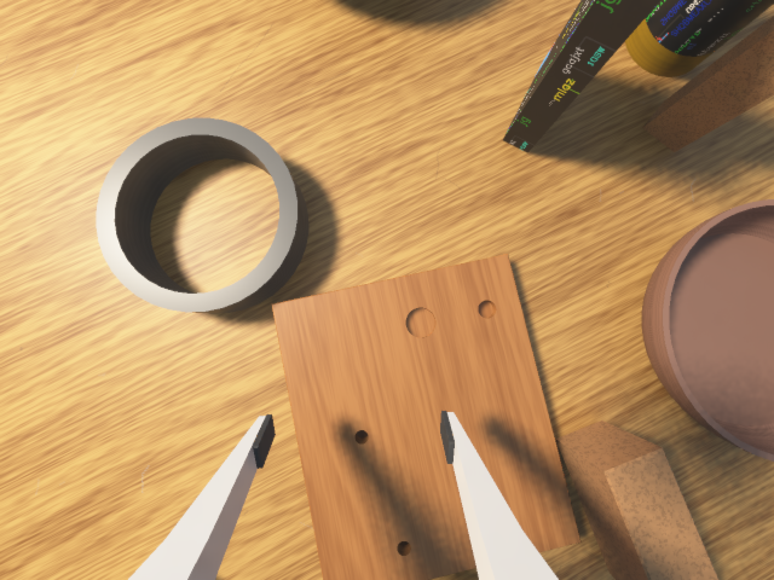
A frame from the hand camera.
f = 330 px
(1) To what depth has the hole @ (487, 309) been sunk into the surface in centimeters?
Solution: 0.5 centimetres
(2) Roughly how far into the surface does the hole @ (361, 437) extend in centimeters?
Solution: 0.8 centimetres
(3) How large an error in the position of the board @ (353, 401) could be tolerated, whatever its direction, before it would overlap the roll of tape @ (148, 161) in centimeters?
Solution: 0.6 centimetres
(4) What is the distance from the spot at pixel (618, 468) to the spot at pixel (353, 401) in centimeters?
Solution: 11.3 centimetres
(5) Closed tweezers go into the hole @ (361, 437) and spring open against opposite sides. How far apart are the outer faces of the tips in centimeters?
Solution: 0.6 centimetres
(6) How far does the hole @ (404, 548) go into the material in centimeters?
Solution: 0.7 centimetres
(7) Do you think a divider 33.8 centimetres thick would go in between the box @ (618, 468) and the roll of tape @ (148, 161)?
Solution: no
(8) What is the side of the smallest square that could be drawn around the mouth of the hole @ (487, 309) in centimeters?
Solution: 0.9 centimetres
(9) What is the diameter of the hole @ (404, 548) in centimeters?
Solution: 0.6 centimetres
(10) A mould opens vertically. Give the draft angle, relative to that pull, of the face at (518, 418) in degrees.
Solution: 90°
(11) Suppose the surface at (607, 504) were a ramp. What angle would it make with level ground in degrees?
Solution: 90°
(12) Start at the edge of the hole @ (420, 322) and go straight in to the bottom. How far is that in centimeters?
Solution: 0.3 centimetres
